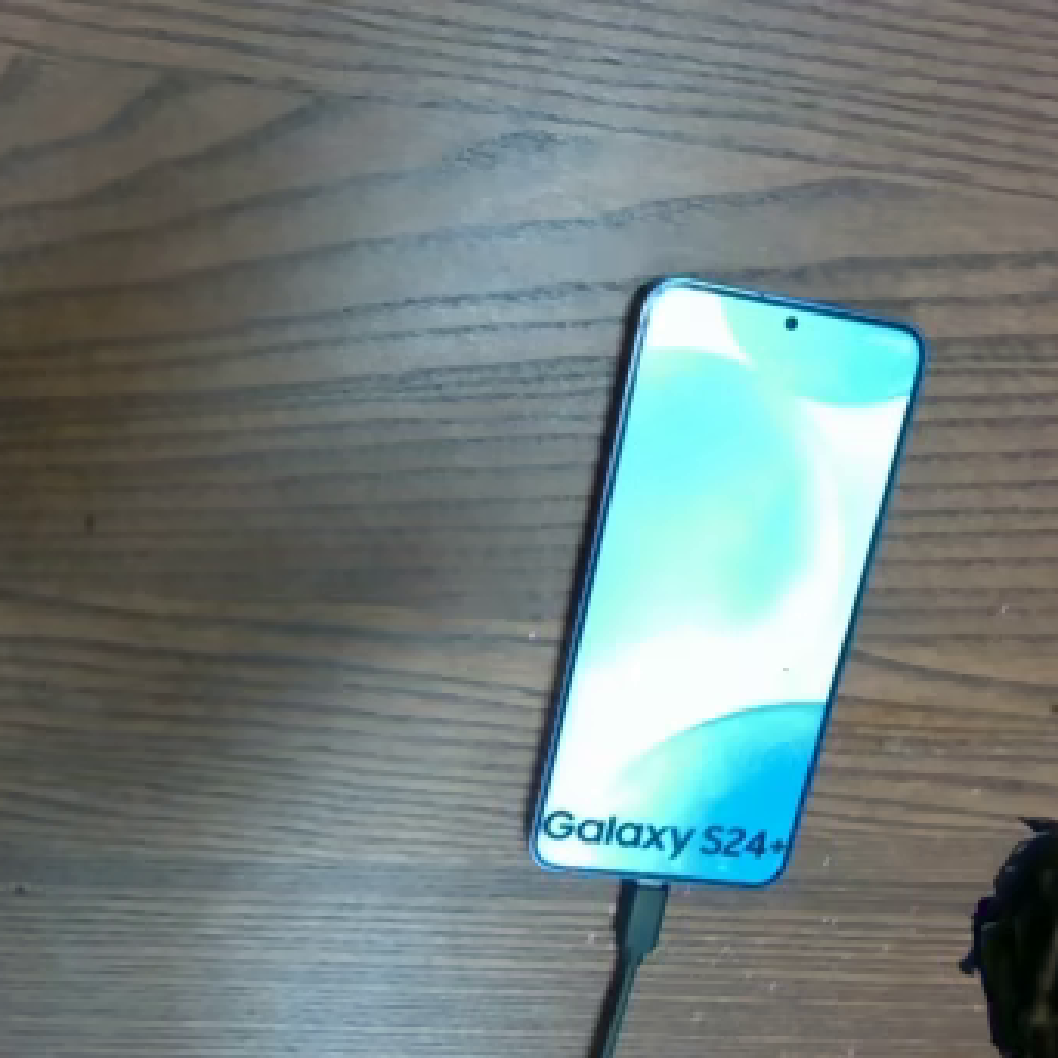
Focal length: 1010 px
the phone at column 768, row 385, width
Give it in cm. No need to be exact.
Probably around 7 cm.
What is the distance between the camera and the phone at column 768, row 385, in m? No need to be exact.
About 0.25 m.
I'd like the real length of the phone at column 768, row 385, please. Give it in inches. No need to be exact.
It comes to about 6 in.
